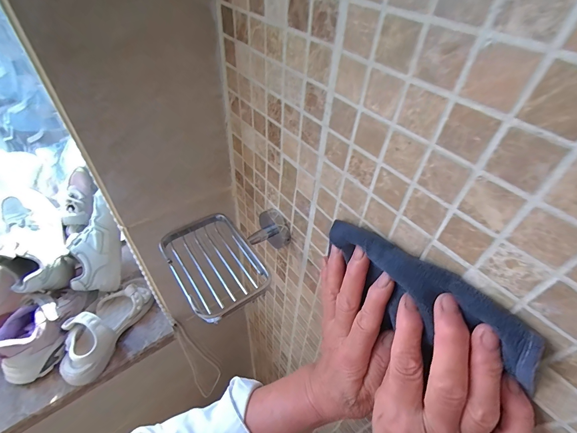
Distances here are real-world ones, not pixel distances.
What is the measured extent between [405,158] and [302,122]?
108mm

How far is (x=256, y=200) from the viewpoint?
414mm

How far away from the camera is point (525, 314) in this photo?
0.532 feet

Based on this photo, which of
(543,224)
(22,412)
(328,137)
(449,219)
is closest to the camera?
(543,224)

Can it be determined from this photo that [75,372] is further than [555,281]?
Yes

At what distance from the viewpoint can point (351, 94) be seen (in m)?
0.199

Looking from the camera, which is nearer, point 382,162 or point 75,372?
point 382,162

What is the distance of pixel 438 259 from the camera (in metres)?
0.196

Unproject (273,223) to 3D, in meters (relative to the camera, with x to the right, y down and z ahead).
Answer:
(-0.019, 0.009, 0.376)

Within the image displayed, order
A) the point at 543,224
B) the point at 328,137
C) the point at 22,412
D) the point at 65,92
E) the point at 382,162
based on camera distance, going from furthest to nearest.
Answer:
the point at 22,412 → the point at 65,92 → the point at 328,137 → the point at 382,162 → the point at 543,224

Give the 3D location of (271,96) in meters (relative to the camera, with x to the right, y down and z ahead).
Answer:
(-0.017, -0.116, 0.282)

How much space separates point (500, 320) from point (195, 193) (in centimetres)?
38.6

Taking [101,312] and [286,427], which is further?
[101,312]

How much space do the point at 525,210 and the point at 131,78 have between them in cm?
33.9

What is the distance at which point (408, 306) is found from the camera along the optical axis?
8.16 inches

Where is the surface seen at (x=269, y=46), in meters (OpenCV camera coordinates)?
(-0.017, -0.148, 0.253)

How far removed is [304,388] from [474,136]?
28.3 centimetres

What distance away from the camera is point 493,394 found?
0.171 metres

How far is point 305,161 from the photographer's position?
277 millimetres

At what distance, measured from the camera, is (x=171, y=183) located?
0.398 meters

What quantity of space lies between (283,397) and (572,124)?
0.325 meters

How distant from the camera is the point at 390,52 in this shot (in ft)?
0.541

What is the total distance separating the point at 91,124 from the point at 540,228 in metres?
0.373
